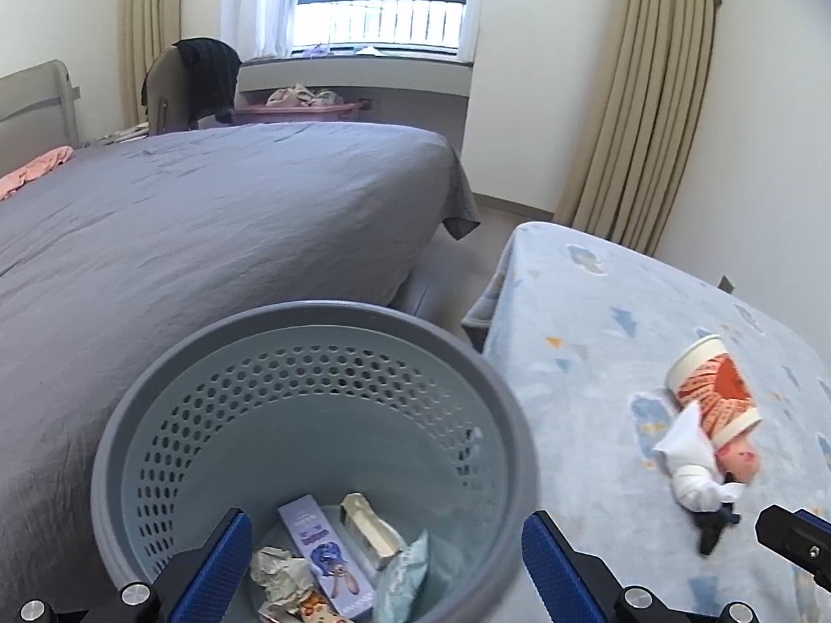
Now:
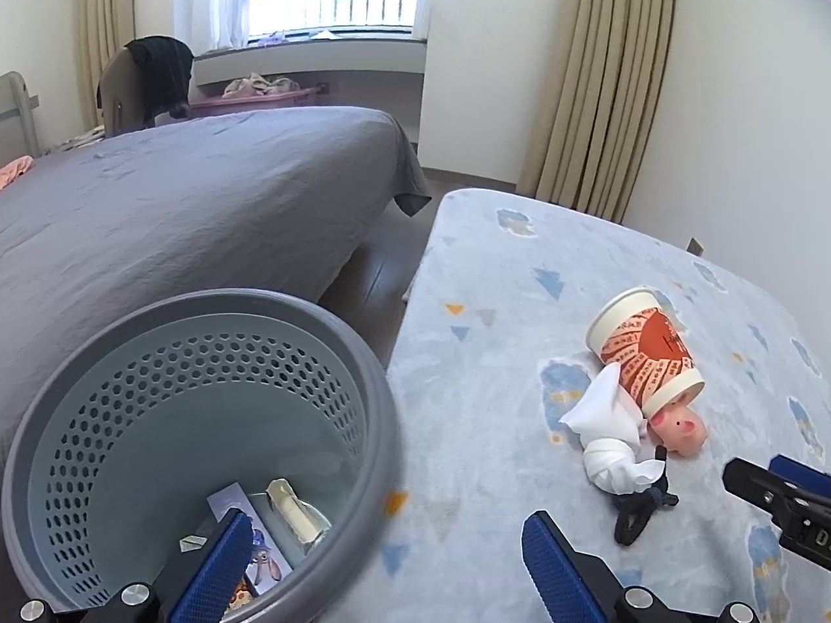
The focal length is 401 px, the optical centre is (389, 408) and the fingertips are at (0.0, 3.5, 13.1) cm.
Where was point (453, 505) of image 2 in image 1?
[580, 520]
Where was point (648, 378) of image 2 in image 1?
[719, 414]
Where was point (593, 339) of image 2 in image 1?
[673, 377]
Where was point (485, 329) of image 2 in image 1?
[582, 362]
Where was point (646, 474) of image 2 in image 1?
[732, 494]
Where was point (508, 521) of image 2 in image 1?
[621, 535]
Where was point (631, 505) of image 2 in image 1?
[710, 522]
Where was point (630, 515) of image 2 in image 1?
[710, 530]
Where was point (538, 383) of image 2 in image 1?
[630, 415]
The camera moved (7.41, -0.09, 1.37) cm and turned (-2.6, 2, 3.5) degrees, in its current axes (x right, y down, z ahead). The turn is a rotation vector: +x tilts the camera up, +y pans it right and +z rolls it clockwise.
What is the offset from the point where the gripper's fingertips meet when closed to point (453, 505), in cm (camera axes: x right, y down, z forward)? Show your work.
Match in image 1: (580, 520)
Lens distortion: too large to triangulate
Depth: about 20.2 cm
Right of the camera: about 3.4 cm
Down from the camera: about 5.0 cm
From the fingertips = (right, down, depth) - fingertips = (3.4, 5.0, 20.2) - (0.0, 3.5, 13.1) = (3.4, 1.5, 7.1) cm
Would closing now pinch that exact spot? no
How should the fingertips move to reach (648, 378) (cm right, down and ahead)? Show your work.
Match in image 1: (719, 414)
Lens distortion: too large to triangulate
Depth: about 22.9 cm
Right of the camera: about 17.5 cm
Down from the camera: about -2.0 cm
From the fingertips = (right, down, depth) - fingertips = (17.5, -2.0, 22.9) - (0.0, 3.5, 13.1) = (17.5, -5.5, 9.8) cm
Would closing now pinch that exact spot? no
